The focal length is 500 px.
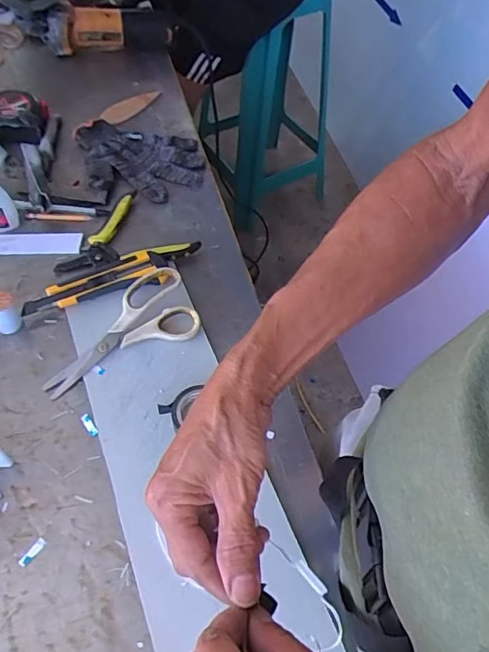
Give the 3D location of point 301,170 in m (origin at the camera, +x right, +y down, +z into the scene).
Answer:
(0.192, -0.524, 1.679)

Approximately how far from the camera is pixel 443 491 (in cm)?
25.1

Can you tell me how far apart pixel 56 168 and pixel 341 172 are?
1.381m

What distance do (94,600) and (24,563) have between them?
0.225 feet

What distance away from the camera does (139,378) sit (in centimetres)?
52.2

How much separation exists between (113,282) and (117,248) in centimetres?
7.3

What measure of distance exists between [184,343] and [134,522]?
0.625 ft

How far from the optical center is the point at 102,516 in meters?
0.447

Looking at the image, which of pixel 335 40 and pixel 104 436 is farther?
pixel 335 40

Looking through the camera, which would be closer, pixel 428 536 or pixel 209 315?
pixel 428 536

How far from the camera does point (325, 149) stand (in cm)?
176.5

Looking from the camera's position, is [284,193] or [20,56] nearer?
[20,56]

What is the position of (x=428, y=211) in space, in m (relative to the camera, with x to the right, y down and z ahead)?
(0.131, -0.081, 0.353)

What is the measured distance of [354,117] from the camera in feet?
5.818

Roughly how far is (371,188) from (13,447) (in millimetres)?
399

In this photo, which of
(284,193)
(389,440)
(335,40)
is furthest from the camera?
(284,193)

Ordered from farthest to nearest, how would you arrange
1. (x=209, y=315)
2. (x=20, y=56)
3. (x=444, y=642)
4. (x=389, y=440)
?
(x=20, y=56) > (x=209, y=315) > (x=389, y=440) > (x=444, y=642)

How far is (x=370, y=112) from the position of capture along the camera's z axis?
1.811 meters

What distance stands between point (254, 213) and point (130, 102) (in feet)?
2.657

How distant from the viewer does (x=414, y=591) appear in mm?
249

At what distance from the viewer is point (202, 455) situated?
11.51 inches

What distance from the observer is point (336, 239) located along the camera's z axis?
1.149 ft

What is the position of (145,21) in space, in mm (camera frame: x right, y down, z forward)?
(-172, -526, 860)
